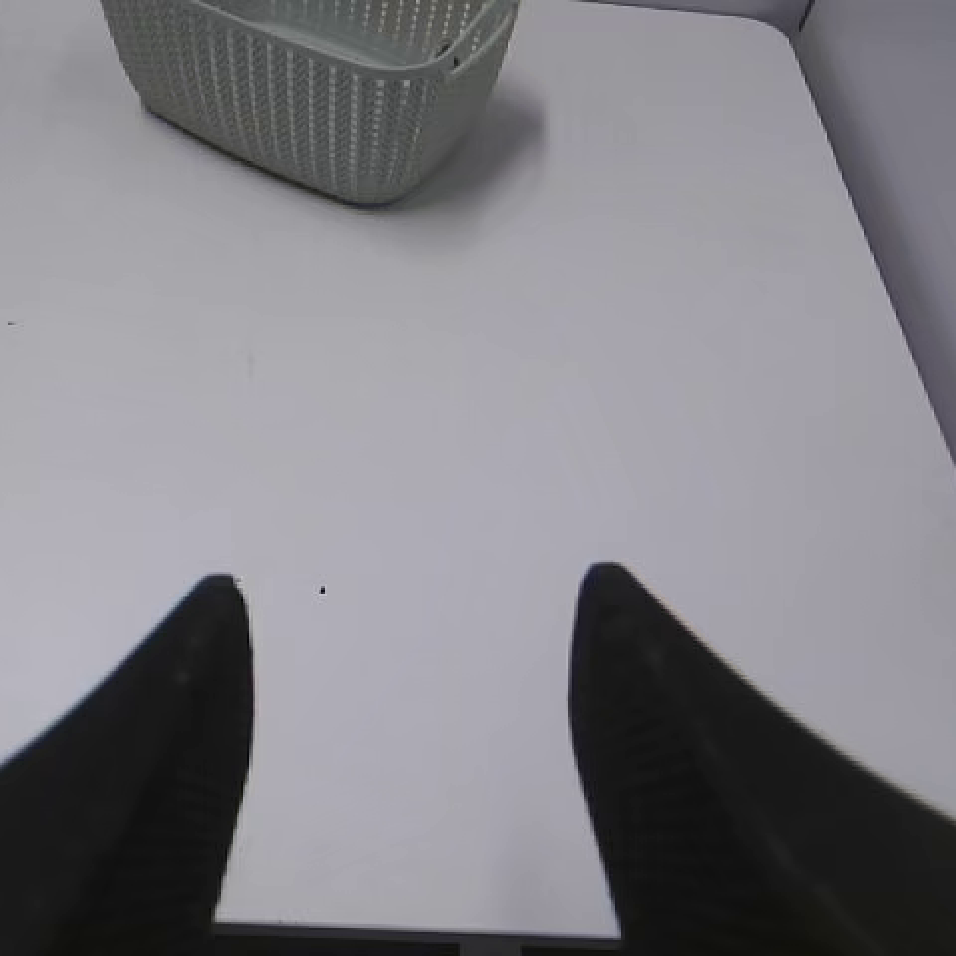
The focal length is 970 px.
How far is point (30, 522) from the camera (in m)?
0.385
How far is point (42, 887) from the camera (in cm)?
6.2
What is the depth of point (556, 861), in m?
0.326
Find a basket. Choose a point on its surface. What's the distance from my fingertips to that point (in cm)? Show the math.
Where the fingertips would meet: at (417, 647), depth ~ 12.1 cm
Basket: at (345, 98), depth ~ 45.6 cm
Ahead = object depth - fingertip depth = 45.6 - 12.1 = 33.5 cm
Right of the fingertips ~ -3.7 cm
Down from the fingertips ~ -18.5 cm
Total distance = sqrt(ahead**2 + right**2 + down**2) = sqrt(33.5**2 + (-3.7)**2 + (-18.5)**2) = 38.4 cm
